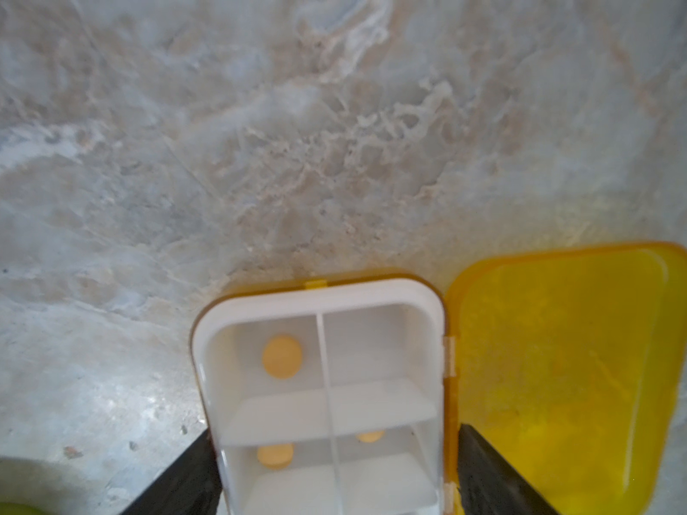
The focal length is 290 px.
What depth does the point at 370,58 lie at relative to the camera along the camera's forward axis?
8.0 cm

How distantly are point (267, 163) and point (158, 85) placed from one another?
0.106ft

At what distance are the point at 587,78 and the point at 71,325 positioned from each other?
16.4 cm

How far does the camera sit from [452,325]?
9.4 centimetres

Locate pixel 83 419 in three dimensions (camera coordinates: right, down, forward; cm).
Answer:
(-8.5, 4.9, 8.9)

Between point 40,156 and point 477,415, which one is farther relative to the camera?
point 477,415

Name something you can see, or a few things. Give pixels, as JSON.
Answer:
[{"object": "open pillbox", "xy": [323, 401]}]

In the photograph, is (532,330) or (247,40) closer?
(247,40)

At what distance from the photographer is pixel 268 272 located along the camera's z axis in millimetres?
87

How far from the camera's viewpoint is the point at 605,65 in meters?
0.086

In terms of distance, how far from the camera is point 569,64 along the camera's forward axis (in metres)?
0.085

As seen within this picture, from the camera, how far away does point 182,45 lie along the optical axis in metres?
0.075

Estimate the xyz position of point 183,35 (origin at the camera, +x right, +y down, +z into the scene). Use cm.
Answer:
(-4.0, -5.2, 7.4)

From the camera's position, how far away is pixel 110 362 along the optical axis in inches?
3.41

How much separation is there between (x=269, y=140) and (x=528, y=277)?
0.289 feet

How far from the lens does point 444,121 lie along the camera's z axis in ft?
0.277

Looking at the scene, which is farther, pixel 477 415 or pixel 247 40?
pixel 477 415

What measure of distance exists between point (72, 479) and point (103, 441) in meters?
0.019
